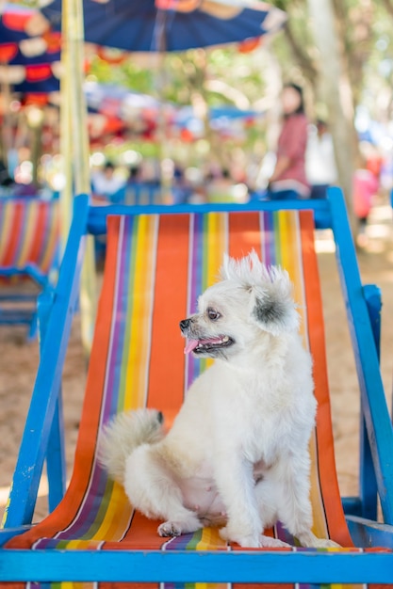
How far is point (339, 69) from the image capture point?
32.8 feet

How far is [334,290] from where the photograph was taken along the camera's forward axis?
321 inches

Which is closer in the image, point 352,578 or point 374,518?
point 352,578

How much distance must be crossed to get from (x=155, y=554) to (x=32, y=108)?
1558 centimetres

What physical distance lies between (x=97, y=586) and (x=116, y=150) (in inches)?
1959

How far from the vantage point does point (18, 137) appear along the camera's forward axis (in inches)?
867

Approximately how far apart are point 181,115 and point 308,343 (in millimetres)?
20348

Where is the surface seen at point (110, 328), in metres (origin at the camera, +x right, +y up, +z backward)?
(-0.34, -0.14, -2.97)

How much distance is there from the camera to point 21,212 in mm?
7758

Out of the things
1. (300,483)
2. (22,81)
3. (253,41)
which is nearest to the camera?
(300,483)

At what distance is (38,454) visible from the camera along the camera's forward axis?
7.09ft

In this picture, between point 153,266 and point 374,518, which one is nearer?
point 374,518

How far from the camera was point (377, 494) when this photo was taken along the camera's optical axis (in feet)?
8.67

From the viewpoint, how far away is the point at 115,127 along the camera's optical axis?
2073 centimetres

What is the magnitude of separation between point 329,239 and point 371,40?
8.80 m

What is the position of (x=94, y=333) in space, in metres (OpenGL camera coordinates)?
(-0.40, -0.15, -2.96)

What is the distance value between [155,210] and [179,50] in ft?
22.4

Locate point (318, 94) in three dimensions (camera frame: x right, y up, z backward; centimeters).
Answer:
(285, 470, -1766)

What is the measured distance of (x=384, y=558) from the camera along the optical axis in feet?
5.41

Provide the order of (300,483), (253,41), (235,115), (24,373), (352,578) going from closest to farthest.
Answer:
(352,578)
(300,483)
(24,373)
(253,41)
(235,115)

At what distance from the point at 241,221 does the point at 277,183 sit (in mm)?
4347

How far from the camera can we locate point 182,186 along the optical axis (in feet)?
60.3

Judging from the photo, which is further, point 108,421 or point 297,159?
point 297,159
